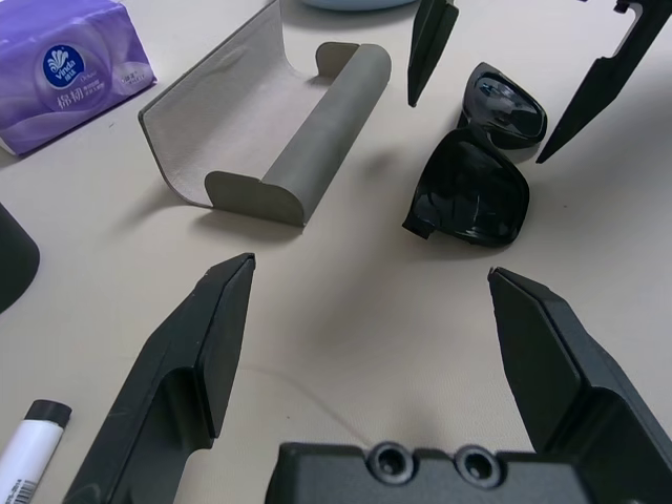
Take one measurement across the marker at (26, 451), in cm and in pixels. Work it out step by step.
Actual span ≈ 1.4 cm
Edges: (9, 443), (47, 461)
Apparent span = √((47 − 9)² + (461 − 443)²) = 42 px
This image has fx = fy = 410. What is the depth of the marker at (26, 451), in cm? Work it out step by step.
Distance from the camera = focal length × actual span / apparent span = 410 × 1.4 / 42 = 13.7 cm
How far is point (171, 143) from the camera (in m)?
0.22
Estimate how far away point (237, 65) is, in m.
0.26
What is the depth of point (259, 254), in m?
0.21
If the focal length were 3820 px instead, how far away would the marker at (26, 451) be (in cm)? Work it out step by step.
Distance from the camera = focal length × actual span / apparent span = 3820 × 1.4 / 42 = 127.3 cm
